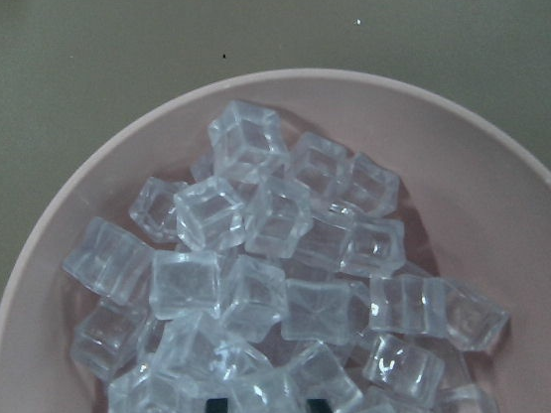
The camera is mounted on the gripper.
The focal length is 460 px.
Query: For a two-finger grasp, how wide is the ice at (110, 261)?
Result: 27 millimetres
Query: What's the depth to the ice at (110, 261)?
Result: 174 millimetres
